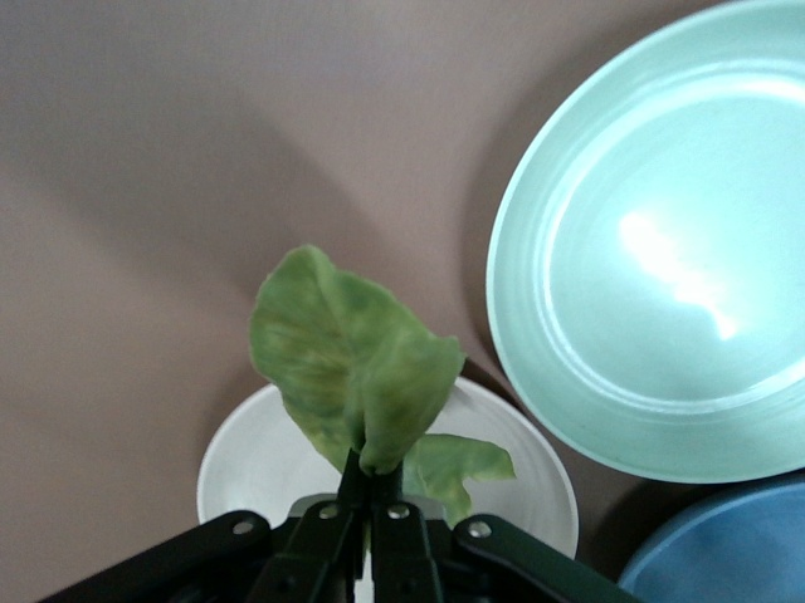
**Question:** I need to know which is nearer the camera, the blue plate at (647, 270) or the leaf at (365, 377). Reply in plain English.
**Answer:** Depth-wise, of the blue plate at (647, 270) and the leaf at (365, 377), the nearer is the leaf.

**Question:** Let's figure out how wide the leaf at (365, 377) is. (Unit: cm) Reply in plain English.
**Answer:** From the image, the width of the leaf at (365, 377) is estimated at 6.3 cm.

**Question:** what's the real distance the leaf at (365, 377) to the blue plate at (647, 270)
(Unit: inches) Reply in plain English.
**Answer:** The blue plate at (647, 270) lies at a distance from the leaf at (365, 377) of about 5.6 in.

